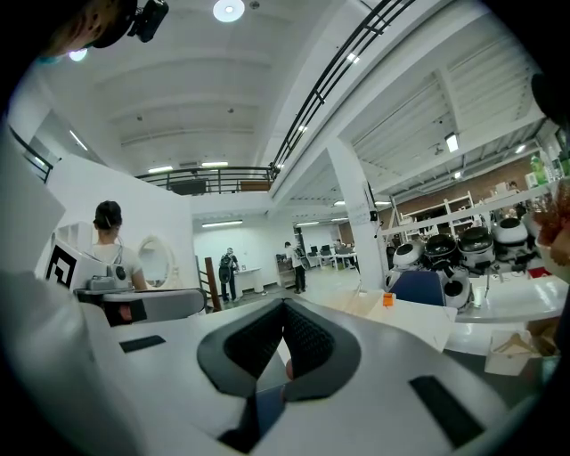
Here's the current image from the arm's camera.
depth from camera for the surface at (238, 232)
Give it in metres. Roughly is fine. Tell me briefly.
The surface at (238, 232) is at a depth of 4.3 m.
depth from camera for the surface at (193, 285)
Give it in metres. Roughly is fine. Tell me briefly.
The surface at (193, 285) is at a depth of 1.4 m.
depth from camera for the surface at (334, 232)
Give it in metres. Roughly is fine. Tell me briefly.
The surface at (334, 232) is at a depth of 6.0 m.
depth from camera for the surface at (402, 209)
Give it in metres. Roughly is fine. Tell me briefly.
The surface at (402, 209) is at a depth of 4.7 m.
